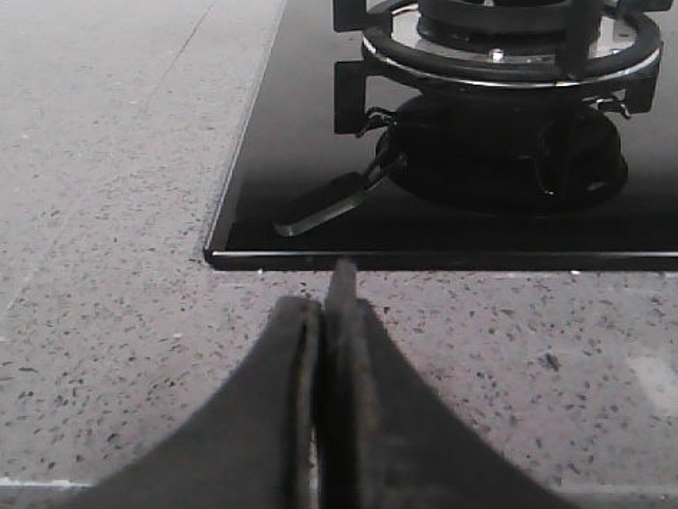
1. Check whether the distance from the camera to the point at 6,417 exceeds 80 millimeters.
Yes
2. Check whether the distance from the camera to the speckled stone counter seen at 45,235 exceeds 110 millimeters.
Yes
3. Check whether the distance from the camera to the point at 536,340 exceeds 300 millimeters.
No
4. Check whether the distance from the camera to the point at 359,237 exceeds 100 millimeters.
Yes
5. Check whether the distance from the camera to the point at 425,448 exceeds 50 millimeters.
Yes
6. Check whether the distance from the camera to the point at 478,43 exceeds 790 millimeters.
No
